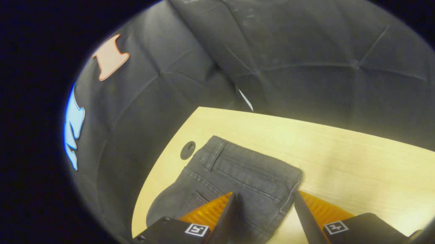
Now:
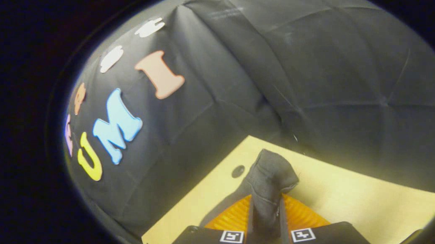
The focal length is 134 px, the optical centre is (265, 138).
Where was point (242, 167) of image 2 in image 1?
[192, 143]
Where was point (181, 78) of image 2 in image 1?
[126, 55]
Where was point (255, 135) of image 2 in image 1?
[206, 105]
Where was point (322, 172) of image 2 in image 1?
[309, 134]
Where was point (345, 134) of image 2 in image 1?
[312, 99]
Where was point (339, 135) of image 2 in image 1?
[305, 100]
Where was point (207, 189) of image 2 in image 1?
[157, 181]
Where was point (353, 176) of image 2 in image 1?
[354, 135]
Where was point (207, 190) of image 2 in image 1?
[157, 183]
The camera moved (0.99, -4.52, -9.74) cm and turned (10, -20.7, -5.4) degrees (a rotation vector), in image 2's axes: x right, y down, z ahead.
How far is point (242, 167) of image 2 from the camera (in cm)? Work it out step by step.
In image 1: (192, 143)
Lens distortion: too large to triangulate
Estimated depth ≈ 41.3 cm
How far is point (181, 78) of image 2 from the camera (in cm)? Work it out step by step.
In image 1: (126, 55)
Lens distortion: too large to triangulate
Estimated depth ≈ 48.7 cm
